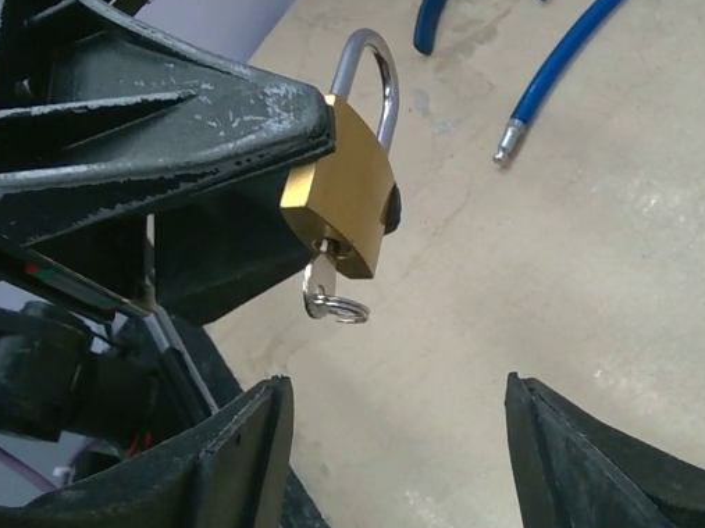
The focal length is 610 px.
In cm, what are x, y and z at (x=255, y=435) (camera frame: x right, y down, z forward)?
(-1.6, 2.9, 10.6)

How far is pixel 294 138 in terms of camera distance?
0.426ft

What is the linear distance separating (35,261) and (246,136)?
0.066 m

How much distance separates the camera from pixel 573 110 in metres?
0.374

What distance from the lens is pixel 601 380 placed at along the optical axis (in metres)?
0.296

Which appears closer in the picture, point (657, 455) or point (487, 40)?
point (657, 455)

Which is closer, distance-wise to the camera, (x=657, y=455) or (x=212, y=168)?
(x=657, y=455)

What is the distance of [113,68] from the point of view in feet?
0.527

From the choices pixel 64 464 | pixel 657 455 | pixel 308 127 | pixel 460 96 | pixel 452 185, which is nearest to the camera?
pixel 657 455

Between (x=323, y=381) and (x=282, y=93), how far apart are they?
306 mm

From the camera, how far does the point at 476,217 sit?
15.31 inches

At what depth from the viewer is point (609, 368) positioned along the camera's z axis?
0.296m

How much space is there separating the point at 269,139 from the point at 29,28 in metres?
0.084

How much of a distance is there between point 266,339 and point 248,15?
40.8cm

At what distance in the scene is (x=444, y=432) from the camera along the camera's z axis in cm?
34.2

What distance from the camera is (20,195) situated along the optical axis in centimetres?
13.4

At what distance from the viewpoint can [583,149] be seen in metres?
0.358

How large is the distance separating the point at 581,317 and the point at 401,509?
148 millimetres

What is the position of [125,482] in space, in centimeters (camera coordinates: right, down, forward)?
(-2.6, 2.6, 7.4)

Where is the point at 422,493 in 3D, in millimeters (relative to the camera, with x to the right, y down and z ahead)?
(39, 128, 335)

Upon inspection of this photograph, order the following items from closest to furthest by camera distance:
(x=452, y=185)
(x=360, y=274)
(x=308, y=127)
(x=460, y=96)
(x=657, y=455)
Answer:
(x=657, y=455) < (x=308, y=127) < (x=360, y=274) < (x=452, y=185) < (x=460, y=96)

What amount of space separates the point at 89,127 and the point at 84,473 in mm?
475

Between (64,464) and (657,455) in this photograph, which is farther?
(64,464)
